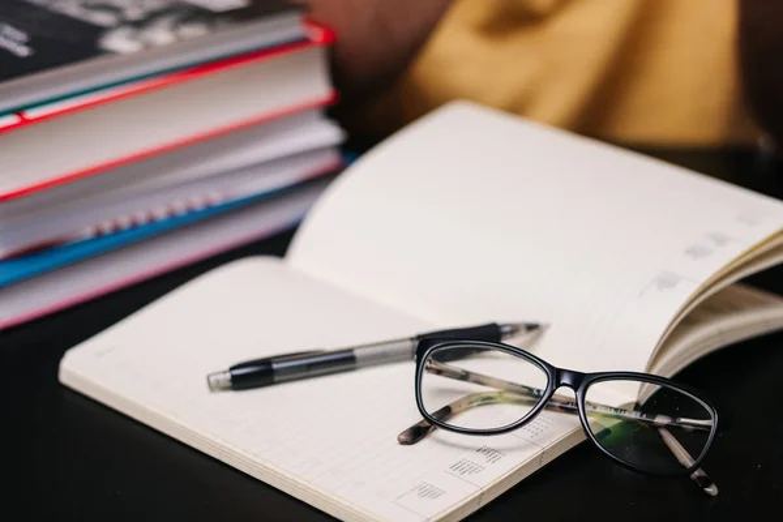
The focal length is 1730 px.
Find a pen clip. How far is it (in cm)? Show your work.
Pixel: (294, 355)
Edge pixels: (269, 359), (322, 350)
Apparent size = √((322 - 269)² + (359 - 350)²) = 54 px
Actual size ≈ 2.4 cm
Depth = focal length × actual size / apparent size = 1730 × 2.4 / 54 = 76.9 cm
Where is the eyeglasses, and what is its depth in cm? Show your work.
Pixel: (599, 405)
Edge pixels: (416, 373), (714, 436)
Apparent size = √((714 - 416)² + (436 - 373)²) = 305 px
Actual size ≈ 12.8 cm
Depth = focal length × actual size / apparent size = 1730 × 12.8 / 305 = 72.6 cm
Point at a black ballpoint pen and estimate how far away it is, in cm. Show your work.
Pixel: (350, 356)
Edge pixels: (206, 380), (543, 325)
Apparent size = √((543 - 206)² + (380 - 325)²) = 341 px
Actual size ≈ 14.8 cm
Depth = focal length × actual size / apparent size = 1730 × 14.8 / 341 = 75.1 cm
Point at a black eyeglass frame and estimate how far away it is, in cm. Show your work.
Pixel: (548, 392)
Edge pixels: (418, 368), (715, 431)
Apparent size = √((715 - 418)² + (431 - 368)²) = 304 px
Actual size ≈ 12.6 cm
Depth = focal length × actual size / apparent size = 1730 × 12.6 / 304 = 71.7 cm
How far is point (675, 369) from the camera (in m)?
0.764
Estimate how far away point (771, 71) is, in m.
0.938
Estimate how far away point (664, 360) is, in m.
0.751
